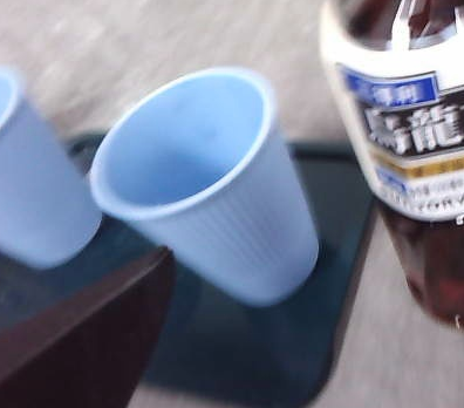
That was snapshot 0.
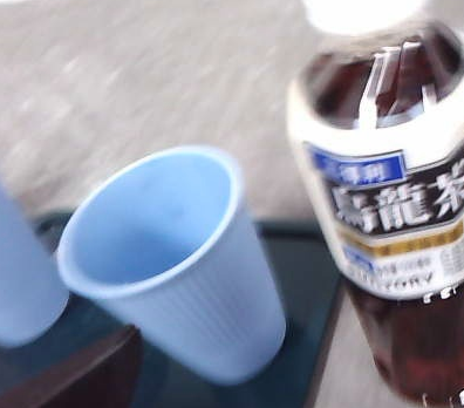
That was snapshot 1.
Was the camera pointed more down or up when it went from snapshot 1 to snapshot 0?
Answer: Down.
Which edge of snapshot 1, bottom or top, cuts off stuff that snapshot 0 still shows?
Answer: Bottom.
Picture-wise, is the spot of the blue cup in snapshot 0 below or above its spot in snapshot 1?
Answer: Above.
